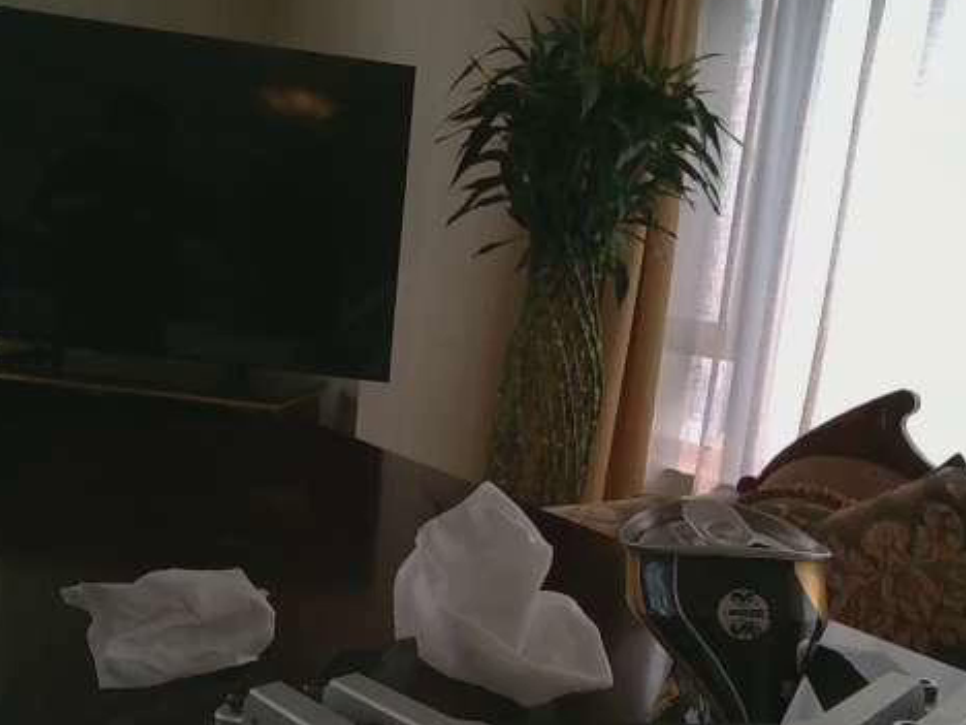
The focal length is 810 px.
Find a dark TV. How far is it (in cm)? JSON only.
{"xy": [168, 186], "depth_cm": 229.2}
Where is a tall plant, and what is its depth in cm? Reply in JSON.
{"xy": [568, 215], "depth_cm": 208.2}
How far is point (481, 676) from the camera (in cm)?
30.4
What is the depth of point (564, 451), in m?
2.250
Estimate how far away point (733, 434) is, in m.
2.642
